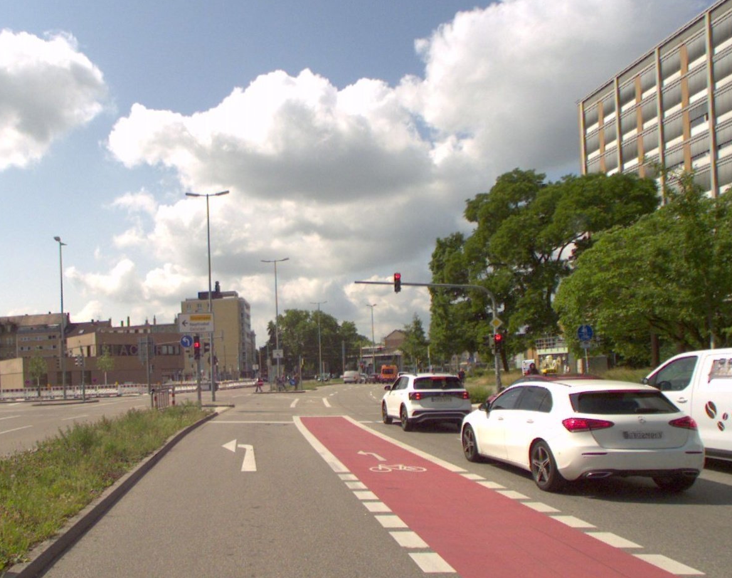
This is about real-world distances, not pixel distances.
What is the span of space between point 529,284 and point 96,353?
47613mm

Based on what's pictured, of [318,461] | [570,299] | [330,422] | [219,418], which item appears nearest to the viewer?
[318,461]

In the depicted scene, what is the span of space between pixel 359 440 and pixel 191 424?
5.20m

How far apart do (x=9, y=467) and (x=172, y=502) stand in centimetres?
253

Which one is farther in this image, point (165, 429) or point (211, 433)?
point (211, 433)

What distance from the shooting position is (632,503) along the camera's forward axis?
7.65 meters

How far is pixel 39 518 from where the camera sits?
5.04m

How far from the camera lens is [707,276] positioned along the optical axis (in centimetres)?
1597

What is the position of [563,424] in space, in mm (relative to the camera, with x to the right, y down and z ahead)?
(2356, 1713, 8309)

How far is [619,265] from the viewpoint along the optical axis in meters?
27.6

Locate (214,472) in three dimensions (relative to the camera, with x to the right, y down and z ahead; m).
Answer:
(-2.37, 2.83, 9.04)

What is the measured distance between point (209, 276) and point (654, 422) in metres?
30.1

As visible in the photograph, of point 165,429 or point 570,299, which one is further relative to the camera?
point 570,299

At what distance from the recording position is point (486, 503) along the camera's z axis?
739cm

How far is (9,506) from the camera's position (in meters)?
5.30

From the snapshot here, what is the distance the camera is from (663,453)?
807cm

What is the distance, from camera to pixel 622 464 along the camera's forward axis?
8003mm

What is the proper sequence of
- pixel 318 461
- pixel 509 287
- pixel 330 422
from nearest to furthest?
pixel 318 461 → pixel 330 422 → pixel 509 287

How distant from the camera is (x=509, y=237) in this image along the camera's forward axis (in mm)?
59734

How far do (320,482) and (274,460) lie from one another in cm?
229

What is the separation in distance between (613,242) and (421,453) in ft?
62.3

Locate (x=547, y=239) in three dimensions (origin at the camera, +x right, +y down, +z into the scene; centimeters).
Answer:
(1439, -379, 5809)
